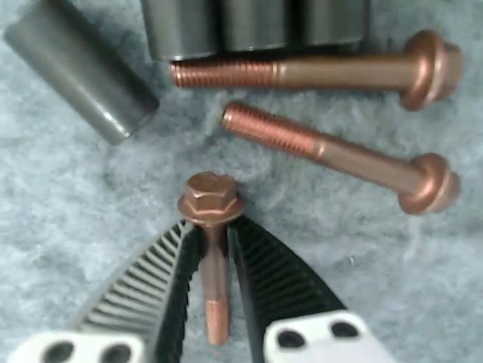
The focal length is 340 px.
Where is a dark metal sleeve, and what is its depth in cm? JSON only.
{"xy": [50, 34], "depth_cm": 9.2}
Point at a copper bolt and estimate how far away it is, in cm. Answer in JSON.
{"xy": [425, 73], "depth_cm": 10.1}
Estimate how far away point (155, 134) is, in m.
0.119
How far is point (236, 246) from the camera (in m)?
0.109
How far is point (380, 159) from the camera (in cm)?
11.7
